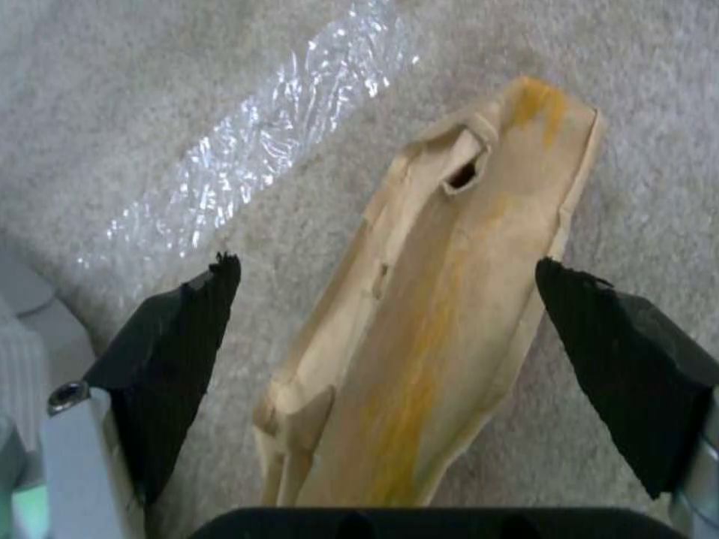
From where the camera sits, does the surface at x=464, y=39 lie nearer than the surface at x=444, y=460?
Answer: no
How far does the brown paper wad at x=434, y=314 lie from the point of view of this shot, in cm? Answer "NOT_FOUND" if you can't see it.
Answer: 13.8
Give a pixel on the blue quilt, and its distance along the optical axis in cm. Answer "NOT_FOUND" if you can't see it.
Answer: NOT_FOUND
